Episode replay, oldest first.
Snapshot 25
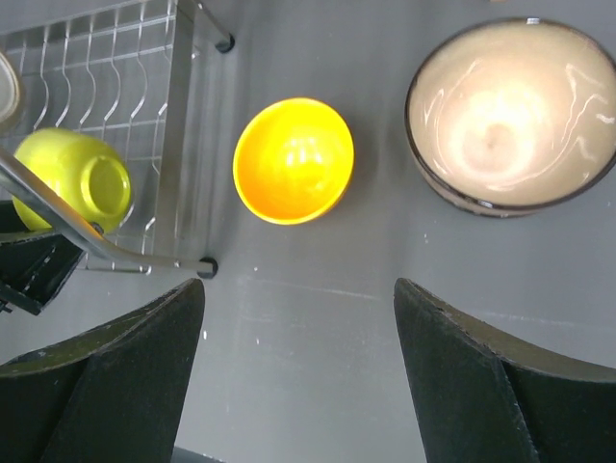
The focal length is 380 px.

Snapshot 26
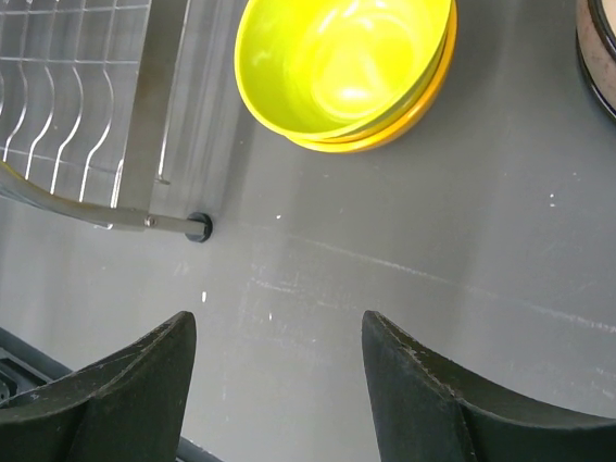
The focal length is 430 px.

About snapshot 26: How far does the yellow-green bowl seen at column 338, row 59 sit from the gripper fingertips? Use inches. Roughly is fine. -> Approx. 7 inches.
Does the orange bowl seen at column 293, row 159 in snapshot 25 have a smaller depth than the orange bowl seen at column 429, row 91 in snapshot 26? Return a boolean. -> False
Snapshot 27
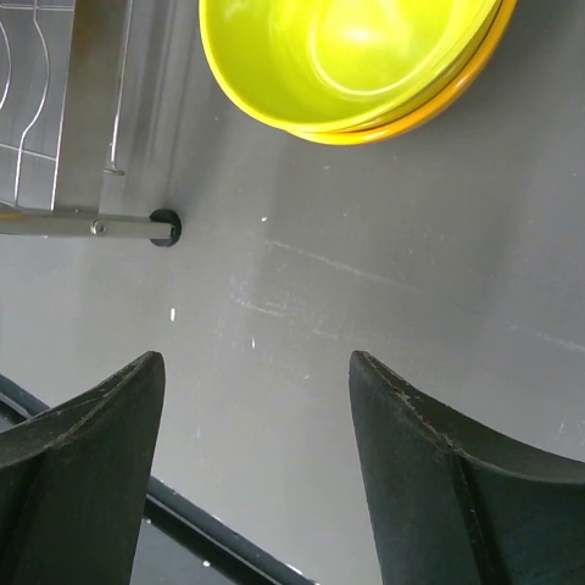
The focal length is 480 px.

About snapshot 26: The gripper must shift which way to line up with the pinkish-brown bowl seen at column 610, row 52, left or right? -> Right.
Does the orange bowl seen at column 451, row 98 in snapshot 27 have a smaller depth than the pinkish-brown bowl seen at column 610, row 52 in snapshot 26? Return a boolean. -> False
